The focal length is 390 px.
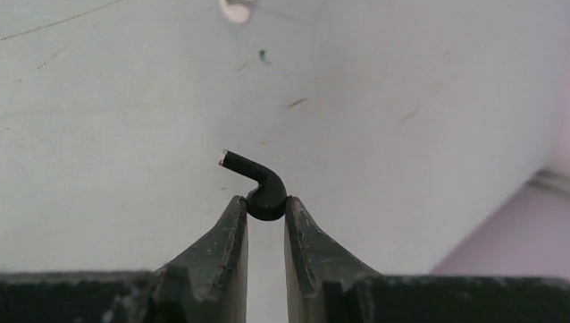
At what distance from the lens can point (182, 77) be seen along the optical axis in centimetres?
23.4

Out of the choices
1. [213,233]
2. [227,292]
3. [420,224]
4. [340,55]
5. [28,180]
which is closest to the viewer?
[227,292]

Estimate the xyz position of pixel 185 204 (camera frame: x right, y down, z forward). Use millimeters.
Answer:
(-70, 30, 266)

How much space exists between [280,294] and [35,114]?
25.2cm

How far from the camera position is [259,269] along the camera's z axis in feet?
1.081

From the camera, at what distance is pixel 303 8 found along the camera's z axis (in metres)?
0.268

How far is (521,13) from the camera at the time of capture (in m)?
0.437

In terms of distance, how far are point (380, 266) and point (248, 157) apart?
238 mm

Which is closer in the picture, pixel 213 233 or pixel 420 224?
pixel 213 233

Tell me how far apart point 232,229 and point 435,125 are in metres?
0.358

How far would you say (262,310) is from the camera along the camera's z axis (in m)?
0.349

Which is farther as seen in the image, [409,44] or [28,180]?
[409,44]

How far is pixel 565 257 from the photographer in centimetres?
53.3

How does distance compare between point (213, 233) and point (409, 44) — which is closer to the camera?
point (213, 233)

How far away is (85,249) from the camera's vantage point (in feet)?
0.769

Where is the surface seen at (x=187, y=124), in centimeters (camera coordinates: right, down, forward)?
(-6.3, -2.4, 24.6)

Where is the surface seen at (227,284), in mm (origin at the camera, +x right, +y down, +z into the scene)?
(-10, 21, 67)

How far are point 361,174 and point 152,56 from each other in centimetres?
22.0

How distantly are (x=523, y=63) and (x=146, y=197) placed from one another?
1.535ft

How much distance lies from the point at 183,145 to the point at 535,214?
22.63 inches

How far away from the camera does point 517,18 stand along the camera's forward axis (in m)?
0.435

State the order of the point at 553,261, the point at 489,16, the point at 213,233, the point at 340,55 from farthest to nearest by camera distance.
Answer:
1. the point at 553,261
2. the point at 489,16
3. the point at 340,55
4. the point at 213,233

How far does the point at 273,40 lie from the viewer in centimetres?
26.3
